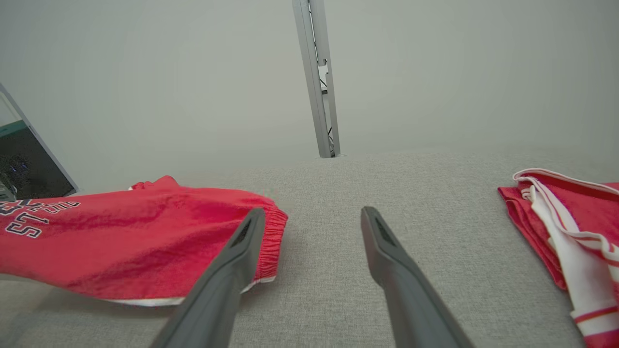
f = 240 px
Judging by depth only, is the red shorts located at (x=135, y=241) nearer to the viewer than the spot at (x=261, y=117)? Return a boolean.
true
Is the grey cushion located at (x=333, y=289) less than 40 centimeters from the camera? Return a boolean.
true
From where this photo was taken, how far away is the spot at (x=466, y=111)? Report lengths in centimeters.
around 61.5 centimeters
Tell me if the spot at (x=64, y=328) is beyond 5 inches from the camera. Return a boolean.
true
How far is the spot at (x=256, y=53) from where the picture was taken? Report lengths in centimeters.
around 60.2 centimeters
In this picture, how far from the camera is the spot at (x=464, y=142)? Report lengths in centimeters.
around 65.8 centimeters
